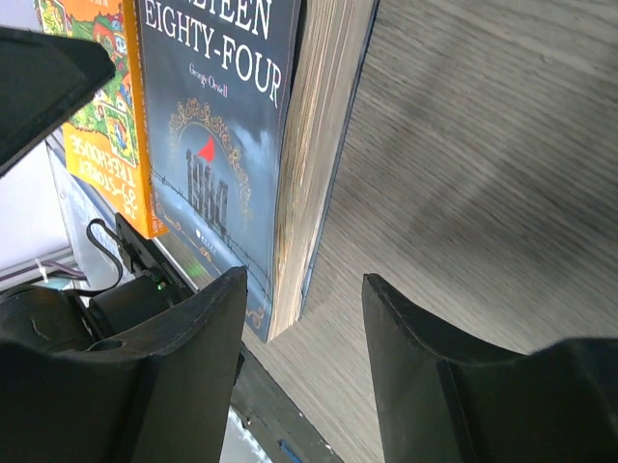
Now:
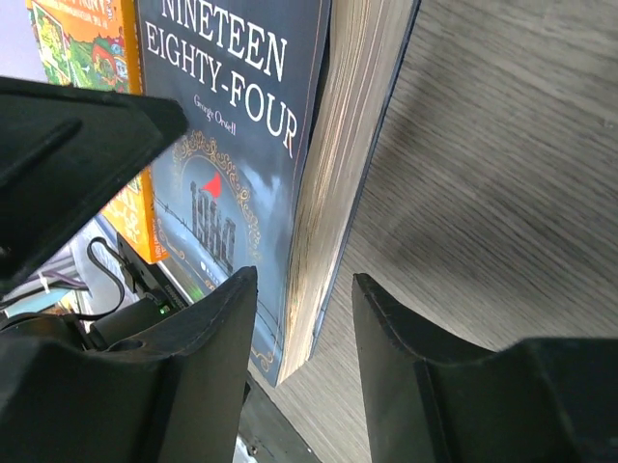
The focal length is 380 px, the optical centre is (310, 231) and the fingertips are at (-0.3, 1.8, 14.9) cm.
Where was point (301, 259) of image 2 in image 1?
[288, 207]
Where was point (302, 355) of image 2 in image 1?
[292, 314]
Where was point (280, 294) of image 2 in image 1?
[269, 246]
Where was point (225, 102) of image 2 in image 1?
[217, 66]
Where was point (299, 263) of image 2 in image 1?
[286, 212]
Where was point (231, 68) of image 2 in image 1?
[222, 32]
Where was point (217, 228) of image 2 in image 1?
[211, 192]
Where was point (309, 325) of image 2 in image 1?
[297, 282]
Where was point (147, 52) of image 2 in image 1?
[145, 27]
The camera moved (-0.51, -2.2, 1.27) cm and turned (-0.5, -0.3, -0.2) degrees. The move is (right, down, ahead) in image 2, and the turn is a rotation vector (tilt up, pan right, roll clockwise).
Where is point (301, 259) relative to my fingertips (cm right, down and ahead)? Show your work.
In image 1: (288, 207)
Lens distortion: small
Corrected for the turn = (288, 207) rotated by (0.5, 0.3, 0.2) degrees = (290, 204)
Disparity in y = 204 - 259 = -55 px
Pixels from centre = 204 - 231 = -27 px
Depth = (focal length * move down - pixels from centre * move ahead) / disparity = (380 * (-2.2) - (-27) * 1.27) / (-55) = (-836 - (-34.29)) / (-55) = -801.71 / (-55) = 14.6 cm
Right of the camera = (x - centre x) * depth / focal length = (301 - 310) * 14.6 / 380 = -0.3 cm
Down from the camera = (y - centre y) * depth / focal length = (259 - 231) * 14.6 / 380 = 1.1 cm
Offset = (right, down, depth) - fingertips = (-0.3, 1.1, 14.6) - (-0.3, 1.8, 14.9) = (0.0, -0.7, -0.3) cm
Between the fingers? yes
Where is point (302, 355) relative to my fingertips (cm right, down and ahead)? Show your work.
In image 1: (292, 314)
Lens distortion: small
Corrected for the turn = (292, 314) rotated by (0.5, 0.3, 0.2) degrees = (294, 310)
Disparity in y = 310 - 355 = -45 px
Pixels from centre = 310 - 231 = 79 px
Depth = (focal length * move down - pixels from centre * move ahead) / disparity = (380 * (-2.2) - 79 * 1.27) / (-45) = (-836 - 100.33) / (-45) = -936.33 / (-45) = 20.8 cm
Right of the camera = (x - centre x) * depth / focal length = (302 - 310) * 20.8 / 380 = -0.4 cm
Down from the camera = (y - centre y) * depth / focal length = (355 - 231) * 20.8 / 380 = 6.8 cm
Offset = (right, down, depth) - fingertips = (-0.4, 6.8, 20.8) - (-0.3, 1.8, 14.9) = (-0.1, 5.0, 5.9) cm
Between the fingers? no
